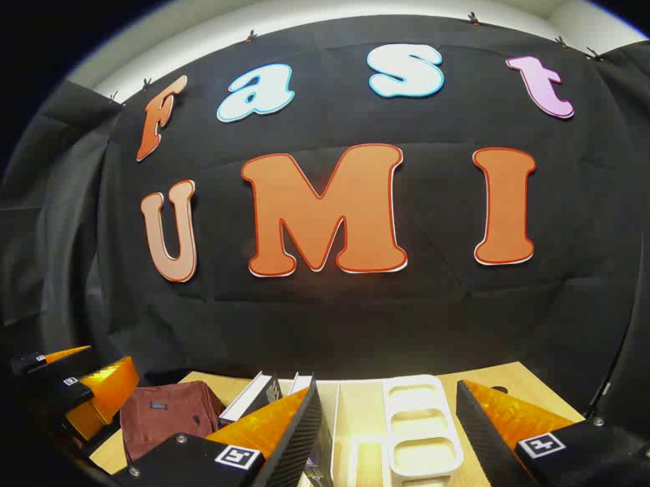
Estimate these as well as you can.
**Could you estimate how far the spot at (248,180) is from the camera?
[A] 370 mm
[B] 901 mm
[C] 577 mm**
C

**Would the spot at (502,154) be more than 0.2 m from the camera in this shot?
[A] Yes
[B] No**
A

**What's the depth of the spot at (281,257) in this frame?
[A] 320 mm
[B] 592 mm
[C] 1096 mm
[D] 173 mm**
B

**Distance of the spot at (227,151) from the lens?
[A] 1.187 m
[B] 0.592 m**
B

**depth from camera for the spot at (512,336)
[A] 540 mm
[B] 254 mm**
A

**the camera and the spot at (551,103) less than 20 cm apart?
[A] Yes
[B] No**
B

